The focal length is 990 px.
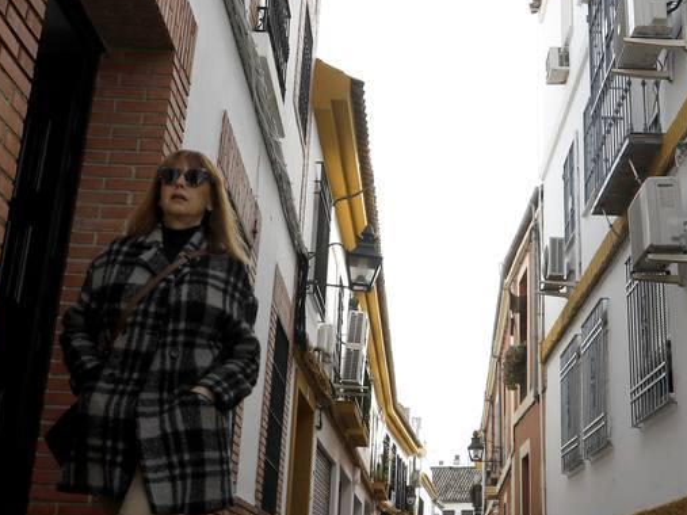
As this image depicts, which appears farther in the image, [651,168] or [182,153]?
[651,168]

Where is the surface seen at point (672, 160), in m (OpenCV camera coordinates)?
(2.28, -0.67, 6.72)

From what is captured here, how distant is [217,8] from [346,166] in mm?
7456

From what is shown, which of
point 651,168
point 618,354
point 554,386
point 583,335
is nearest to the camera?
point 651,168

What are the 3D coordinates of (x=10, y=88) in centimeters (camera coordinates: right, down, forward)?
(-93, -47, 294)

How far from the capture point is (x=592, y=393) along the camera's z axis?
9649 millimetres

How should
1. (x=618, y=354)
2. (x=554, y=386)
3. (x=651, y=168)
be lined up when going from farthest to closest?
(x=554, y=386)
(x=618, y=354)
(x=651, y=168)

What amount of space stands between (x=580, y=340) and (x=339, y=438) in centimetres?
564

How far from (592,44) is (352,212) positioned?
17.3 ft

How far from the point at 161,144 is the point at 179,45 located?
0.51 m

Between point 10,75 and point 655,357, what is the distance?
17.8 feet

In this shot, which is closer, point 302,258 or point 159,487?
point 159,487

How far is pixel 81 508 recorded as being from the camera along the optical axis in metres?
3.88

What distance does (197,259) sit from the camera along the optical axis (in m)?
2.68

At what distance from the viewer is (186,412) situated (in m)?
2.45

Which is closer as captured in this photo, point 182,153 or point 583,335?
point 182,153

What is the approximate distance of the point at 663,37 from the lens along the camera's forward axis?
6654 millimetres

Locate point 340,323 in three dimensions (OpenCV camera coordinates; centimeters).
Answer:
(0, 95, 1421)

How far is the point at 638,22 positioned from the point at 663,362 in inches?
91.9

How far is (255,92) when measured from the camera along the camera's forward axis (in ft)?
22.8

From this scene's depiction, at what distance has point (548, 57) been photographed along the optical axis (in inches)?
471

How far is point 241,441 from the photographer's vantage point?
21.6ft

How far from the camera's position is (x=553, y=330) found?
1204 cm
